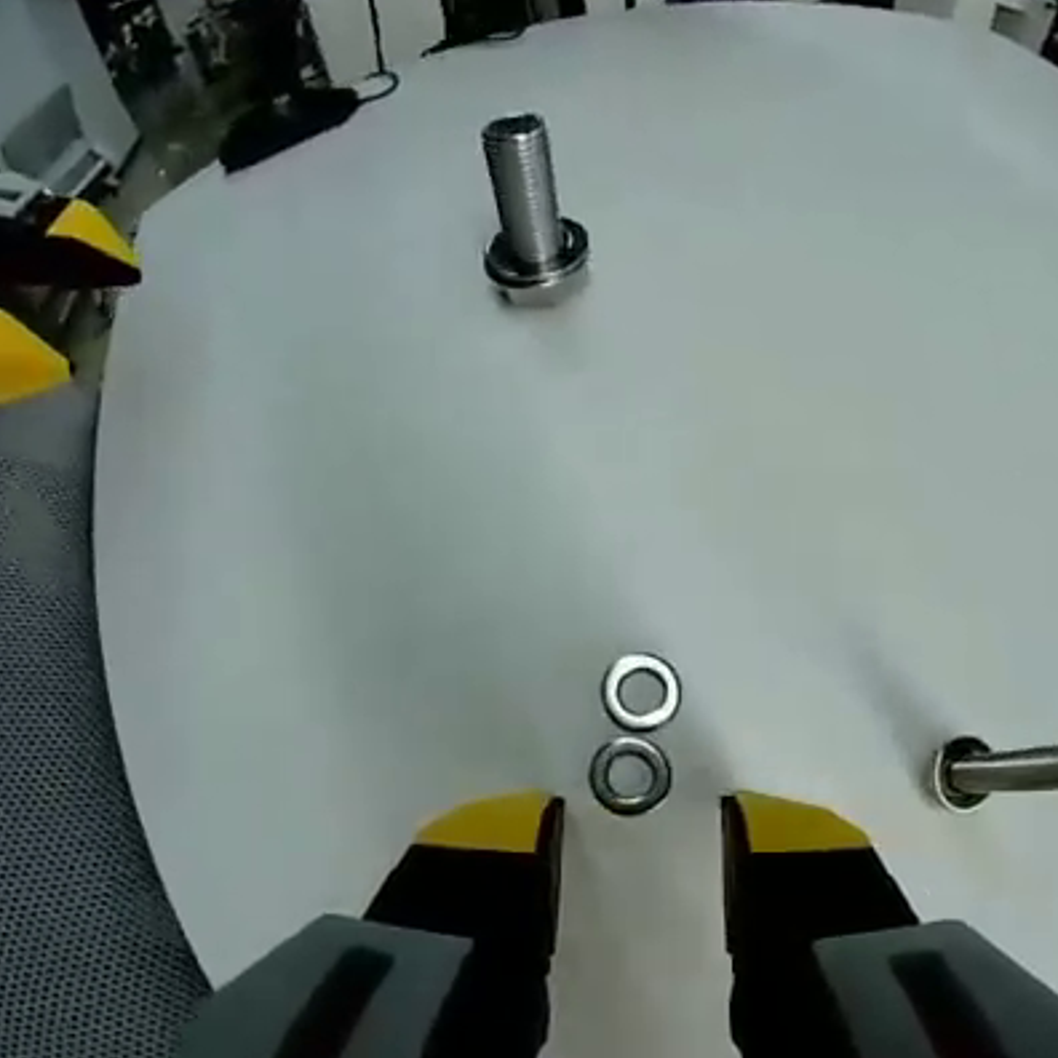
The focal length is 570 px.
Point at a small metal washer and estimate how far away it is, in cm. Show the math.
Pixel: (626, 666)
Endpoints: (602, 693), (679, 693)
Apparent span = 679 − 602 = 77 px
Actual span ≈ 1.9 cm
Depth = focal length × actual span ÷ apparent span = 570 × 1.9 ÷ 77 = 14.1 cm
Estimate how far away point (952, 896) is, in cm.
11.1
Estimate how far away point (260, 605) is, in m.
0.149
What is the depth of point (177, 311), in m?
0.209
